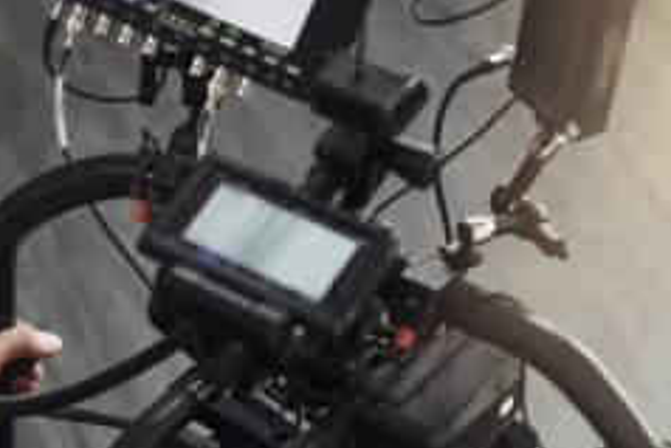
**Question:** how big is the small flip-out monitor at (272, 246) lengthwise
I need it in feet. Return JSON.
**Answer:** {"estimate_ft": 0.5}

